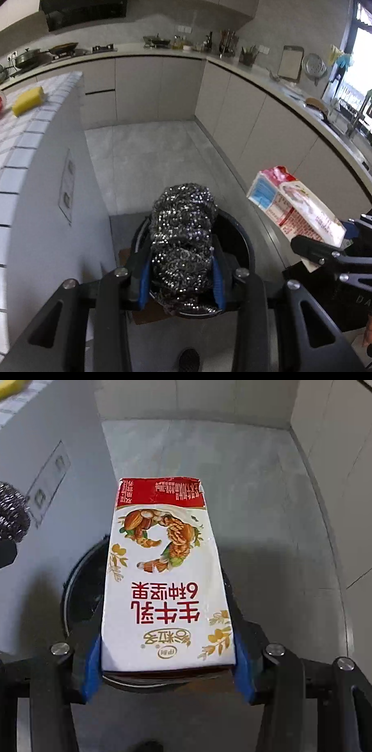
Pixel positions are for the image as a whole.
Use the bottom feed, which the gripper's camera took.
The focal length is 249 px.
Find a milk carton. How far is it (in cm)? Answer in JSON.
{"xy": [165, 574], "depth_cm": 10.3}
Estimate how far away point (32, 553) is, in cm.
43.6
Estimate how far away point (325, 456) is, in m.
1.081
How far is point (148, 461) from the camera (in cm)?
148.4
